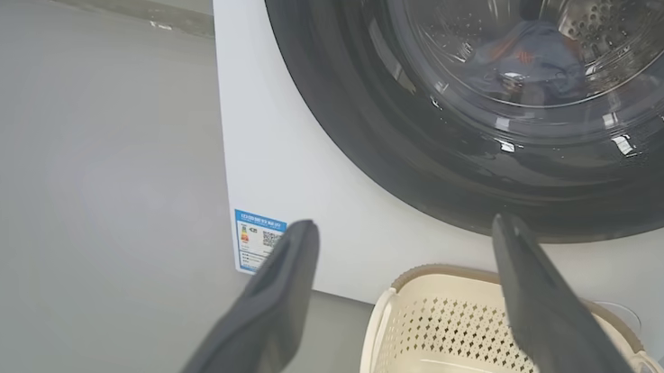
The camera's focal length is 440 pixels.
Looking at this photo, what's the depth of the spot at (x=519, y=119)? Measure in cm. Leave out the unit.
40.2

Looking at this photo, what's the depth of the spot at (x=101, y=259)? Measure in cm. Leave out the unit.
68.9

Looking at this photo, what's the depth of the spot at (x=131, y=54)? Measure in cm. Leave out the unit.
124.8

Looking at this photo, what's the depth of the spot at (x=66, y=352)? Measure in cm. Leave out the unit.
57.1

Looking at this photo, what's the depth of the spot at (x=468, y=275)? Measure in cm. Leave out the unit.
50.7

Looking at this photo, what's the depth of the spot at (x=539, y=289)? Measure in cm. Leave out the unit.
7.4

